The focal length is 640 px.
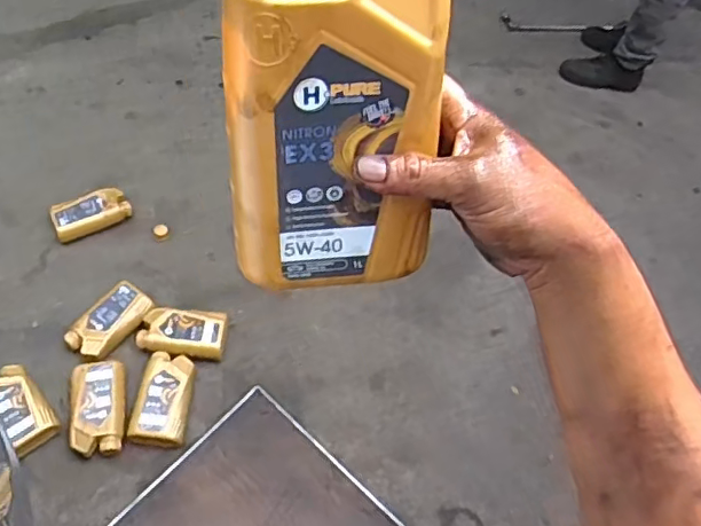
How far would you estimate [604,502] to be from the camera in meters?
0.372

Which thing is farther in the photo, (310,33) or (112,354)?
(112,354)

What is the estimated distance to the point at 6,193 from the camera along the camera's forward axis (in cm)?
186.3

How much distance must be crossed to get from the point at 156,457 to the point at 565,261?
4.307 ft

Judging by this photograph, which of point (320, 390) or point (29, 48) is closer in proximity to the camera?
point (320, 390)

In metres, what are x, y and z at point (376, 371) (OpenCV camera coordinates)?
(0.061, 0.270, 1.649)

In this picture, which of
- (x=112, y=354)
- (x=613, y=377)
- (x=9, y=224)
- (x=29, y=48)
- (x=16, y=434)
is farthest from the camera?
(x=29, y=48)

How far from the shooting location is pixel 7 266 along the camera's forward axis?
172.4 centimetres

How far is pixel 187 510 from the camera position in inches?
55.35

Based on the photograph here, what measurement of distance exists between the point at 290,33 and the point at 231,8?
0.033m

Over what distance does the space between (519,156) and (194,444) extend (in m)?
1.314

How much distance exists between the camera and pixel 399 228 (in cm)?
38.1

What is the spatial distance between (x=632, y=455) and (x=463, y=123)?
0.196 metres

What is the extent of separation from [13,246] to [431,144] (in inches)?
67.44

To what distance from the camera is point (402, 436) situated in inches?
62.32

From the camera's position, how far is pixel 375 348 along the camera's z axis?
65.74 inches

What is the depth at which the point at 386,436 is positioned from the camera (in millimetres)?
1579

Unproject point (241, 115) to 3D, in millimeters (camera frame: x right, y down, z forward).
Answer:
(-58, -78, 329)

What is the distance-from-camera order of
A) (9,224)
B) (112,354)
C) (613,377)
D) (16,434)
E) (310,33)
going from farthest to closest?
(9,224), (112,354), (16,434), (613,377), (310,33)

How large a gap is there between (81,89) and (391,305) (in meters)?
1.351

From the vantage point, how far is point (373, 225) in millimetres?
374

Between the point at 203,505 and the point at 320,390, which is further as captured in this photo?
the point at 320,390

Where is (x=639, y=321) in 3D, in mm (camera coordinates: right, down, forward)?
(148, 29, 346)
